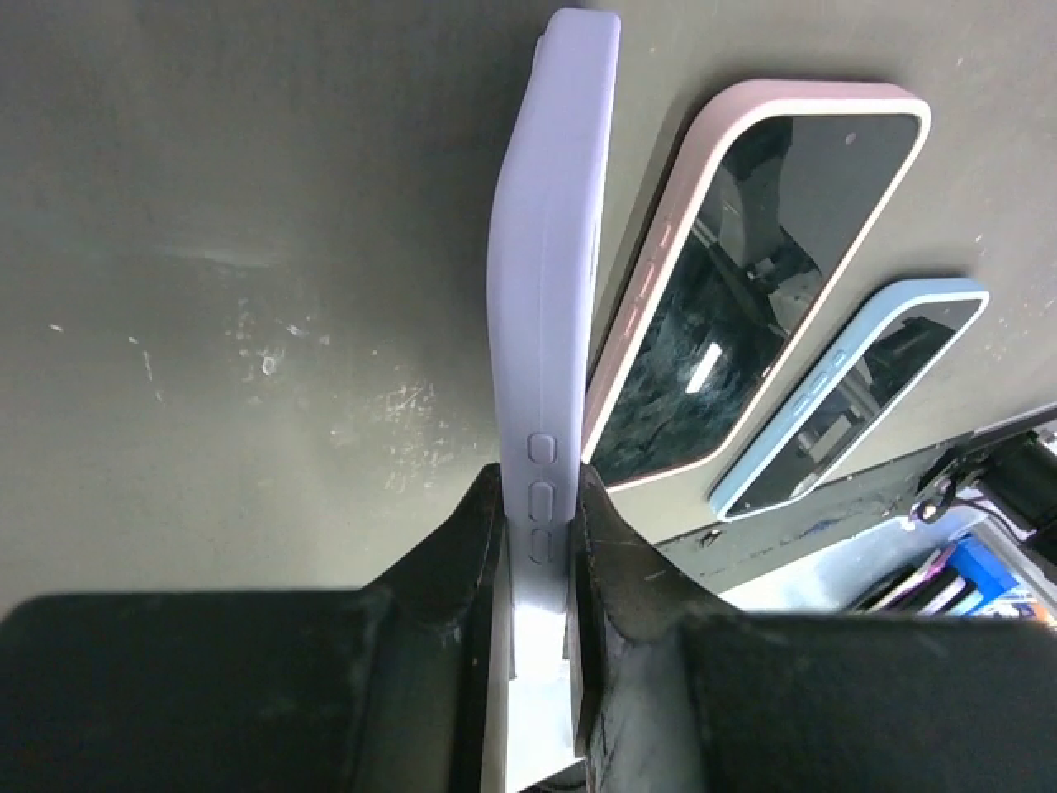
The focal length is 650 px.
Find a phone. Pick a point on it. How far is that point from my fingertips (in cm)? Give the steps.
Where the fingertips would meet: at (541, 480), depth ≈ 14.9 cm
Phone: at (897, 337), depth ≈ 26.3 cm
Ahead = object depth - fingertip depth = 26.3 - 14.9 = 11.4 cm
Right of the fingertips ≈ 14.7 cm
Down from the fingertips ≈ -4.4 cm
Straight-line distance = √(ahead² + right² + down²) = √(11.4² + 14.7² + (-4.4)²) = 19.1 cm
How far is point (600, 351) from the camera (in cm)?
19.5
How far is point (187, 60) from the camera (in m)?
0.095
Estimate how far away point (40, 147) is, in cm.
9.5
